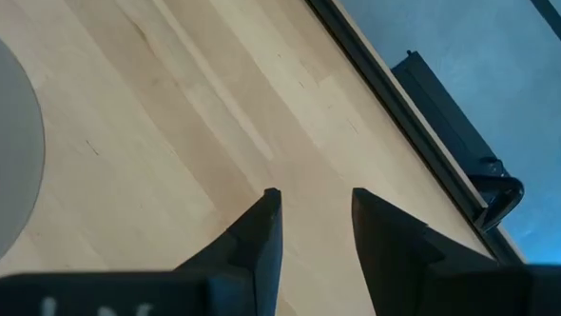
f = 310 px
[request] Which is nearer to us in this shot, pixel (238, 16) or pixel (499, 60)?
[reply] pixel (238, 16)
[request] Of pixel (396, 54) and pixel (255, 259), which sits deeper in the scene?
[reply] pixel (396, 54)
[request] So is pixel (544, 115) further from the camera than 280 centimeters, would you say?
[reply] No.
